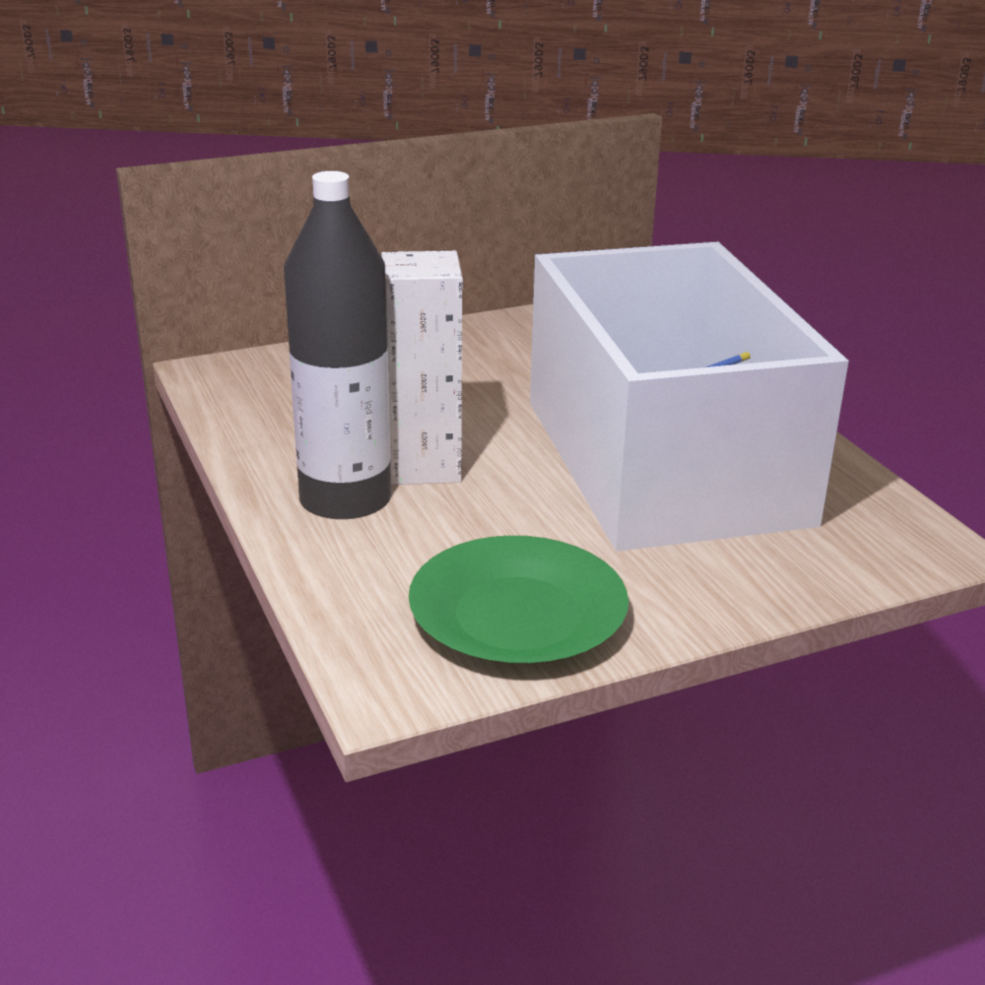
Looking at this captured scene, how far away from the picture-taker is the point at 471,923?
63.67 inches

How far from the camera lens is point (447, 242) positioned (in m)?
1.595

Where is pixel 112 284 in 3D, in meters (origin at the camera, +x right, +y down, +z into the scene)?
(-0.957, -0.525, 3.351)

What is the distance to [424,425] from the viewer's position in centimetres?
126.1

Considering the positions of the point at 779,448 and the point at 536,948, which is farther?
the point at 536,948

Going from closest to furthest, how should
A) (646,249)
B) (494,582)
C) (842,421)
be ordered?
(494,582) < (646,249) < (842,421)

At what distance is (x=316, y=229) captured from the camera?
111.7cm

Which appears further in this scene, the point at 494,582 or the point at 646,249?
the point at 646,249

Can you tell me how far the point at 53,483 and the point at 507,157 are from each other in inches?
51.60

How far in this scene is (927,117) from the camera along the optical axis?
169.49 inches

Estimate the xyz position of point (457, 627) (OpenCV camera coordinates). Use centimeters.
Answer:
(-2.9, 11.0, 108.4)

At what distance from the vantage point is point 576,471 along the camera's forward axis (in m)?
1.294

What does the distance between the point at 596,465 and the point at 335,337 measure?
0.883 feet

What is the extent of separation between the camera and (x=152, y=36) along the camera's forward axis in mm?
4369

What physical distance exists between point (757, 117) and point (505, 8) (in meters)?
0.891

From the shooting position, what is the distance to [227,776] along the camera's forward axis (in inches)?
72.03

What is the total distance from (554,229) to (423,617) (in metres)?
0.726
